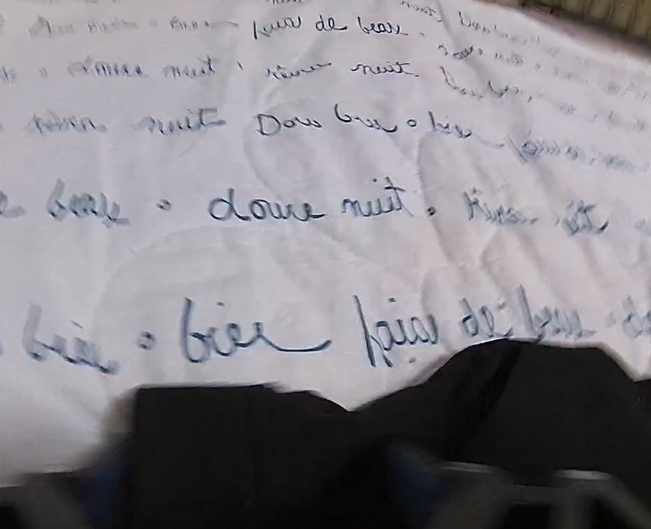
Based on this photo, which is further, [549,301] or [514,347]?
[549,301]

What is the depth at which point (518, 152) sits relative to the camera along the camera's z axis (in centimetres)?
30.4

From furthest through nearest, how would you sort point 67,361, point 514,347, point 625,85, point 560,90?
point 625,85, point 560,90, point 514,347, point 67,361

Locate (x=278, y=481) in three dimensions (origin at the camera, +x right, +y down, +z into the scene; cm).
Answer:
(-1.2, 5.8, 13.1)

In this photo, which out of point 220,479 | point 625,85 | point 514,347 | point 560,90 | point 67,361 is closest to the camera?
point 220,479

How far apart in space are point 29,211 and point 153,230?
2.15 inches

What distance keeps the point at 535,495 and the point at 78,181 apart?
0.682 feet

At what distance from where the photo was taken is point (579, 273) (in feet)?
0.788

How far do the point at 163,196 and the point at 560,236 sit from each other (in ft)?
0.652

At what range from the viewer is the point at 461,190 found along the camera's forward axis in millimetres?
261

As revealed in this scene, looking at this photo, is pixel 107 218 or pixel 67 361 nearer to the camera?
pixel 67 361

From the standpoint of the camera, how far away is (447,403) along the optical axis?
6.36 inches

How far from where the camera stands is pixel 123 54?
297 mm

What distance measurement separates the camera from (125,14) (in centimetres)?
34.4

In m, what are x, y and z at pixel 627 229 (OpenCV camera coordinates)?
(0.186, -0.027, 0.279)

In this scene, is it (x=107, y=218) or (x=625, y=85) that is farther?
(x=625, y=85)

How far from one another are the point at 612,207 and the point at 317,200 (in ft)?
0.633

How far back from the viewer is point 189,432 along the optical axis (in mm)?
135

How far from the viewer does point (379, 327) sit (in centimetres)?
18.9

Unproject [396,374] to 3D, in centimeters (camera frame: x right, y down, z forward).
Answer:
(2.5, 3.8, 17.7)

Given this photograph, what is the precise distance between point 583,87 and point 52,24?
0.448 meters

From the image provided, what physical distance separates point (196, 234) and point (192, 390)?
0.246 ft

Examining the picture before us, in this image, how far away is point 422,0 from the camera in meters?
0.453
